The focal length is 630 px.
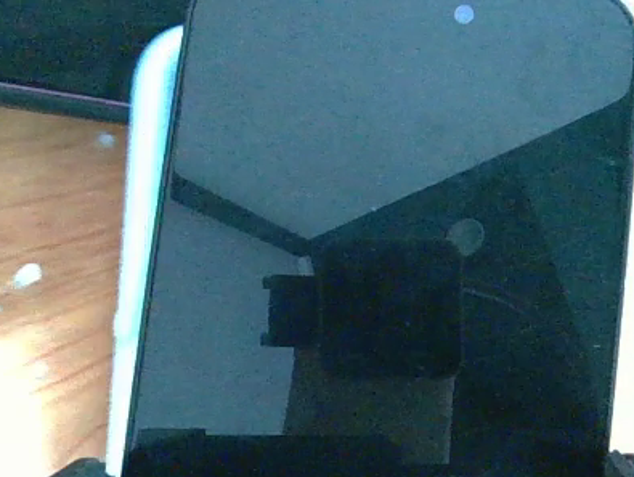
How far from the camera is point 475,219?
0.090 meters

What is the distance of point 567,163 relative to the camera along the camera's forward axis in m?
0.091

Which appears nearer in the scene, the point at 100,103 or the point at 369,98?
the point at 369,98

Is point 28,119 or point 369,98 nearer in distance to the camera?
point 369,98

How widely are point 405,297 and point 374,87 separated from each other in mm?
31

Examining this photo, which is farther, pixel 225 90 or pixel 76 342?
pixel 76 342

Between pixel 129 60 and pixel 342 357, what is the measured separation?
0.252 feet

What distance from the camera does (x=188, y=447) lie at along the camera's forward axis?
0.088 meters

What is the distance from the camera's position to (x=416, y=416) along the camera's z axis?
0.087 m

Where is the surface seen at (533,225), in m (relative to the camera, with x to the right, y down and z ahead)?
(0.032, -0.002, 0.090)

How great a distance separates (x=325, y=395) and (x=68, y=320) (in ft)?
0.249

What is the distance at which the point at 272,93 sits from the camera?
0.308 feet

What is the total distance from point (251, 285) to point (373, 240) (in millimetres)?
19

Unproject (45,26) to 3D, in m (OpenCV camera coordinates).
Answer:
(-0.050, -0.039, 0.120)

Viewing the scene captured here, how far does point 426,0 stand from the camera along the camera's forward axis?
0.095m

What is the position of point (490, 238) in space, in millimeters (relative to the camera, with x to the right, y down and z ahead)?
(25, 0, 90)

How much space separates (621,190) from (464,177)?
0.077 feet

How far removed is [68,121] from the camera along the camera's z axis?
13.5cm

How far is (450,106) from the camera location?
9.3cm

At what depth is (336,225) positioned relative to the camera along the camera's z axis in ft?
0.298

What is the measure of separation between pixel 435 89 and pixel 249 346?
4.6 cm
